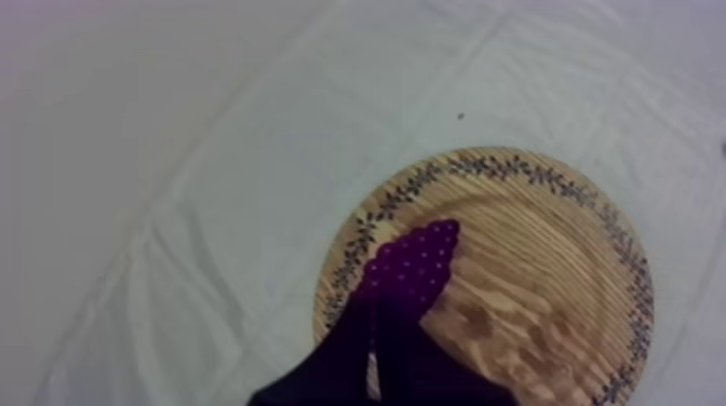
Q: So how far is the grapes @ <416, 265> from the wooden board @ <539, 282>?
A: ~0.119 m.
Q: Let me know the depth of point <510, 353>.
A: ~0.349 m.
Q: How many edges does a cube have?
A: A cube has twelve edges.
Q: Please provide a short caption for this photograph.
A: Gripper over a patterned round plate
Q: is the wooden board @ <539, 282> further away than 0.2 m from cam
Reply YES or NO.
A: YES.
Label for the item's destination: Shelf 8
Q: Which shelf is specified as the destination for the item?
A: Shelf 8
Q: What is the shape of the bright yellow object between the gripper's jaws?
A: The object at the gripper's jaws is purple rather than yellow, and it has a bumpy, tapering outline.
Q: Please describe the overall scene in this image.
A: A dark gripper reaches in from the bottom edge towards a purple object with a bumpy outline and pale dots. The object is on a round, wood-grained plate decorated with a leafy border. The plate rests on a wrinkled whitish cloth.
